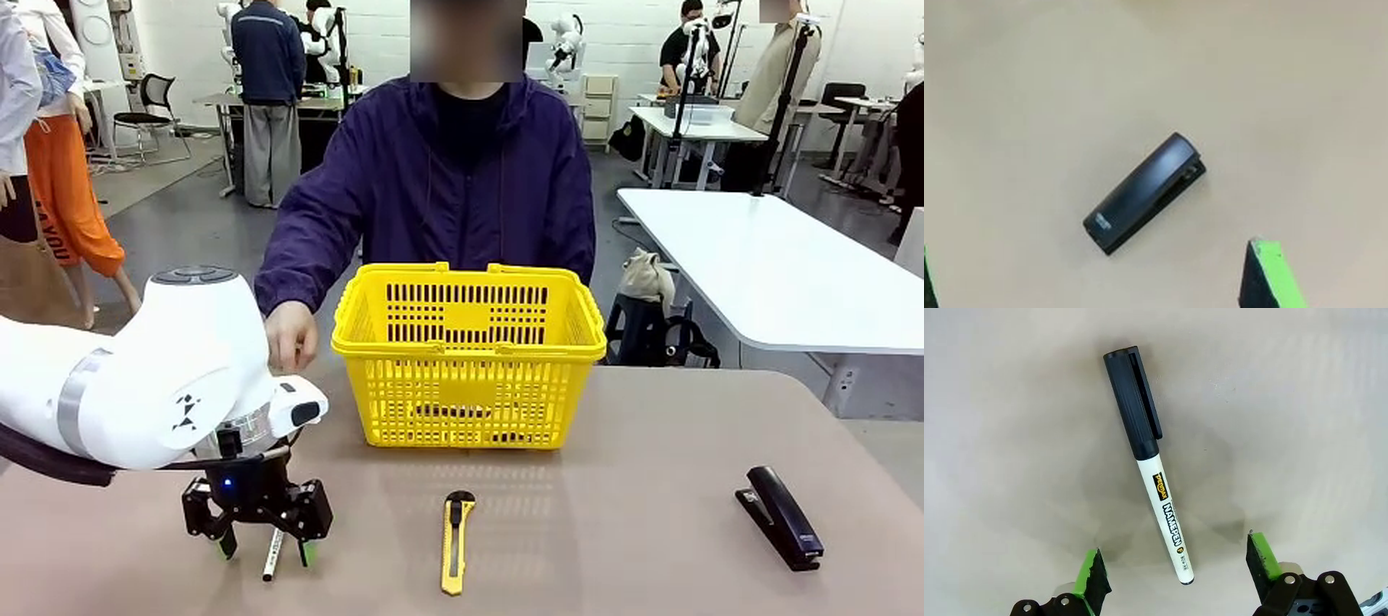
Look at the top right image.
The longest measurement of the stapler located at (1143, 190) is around 11.2 cm.
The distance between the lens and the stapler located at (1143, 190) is 46.0 cm.
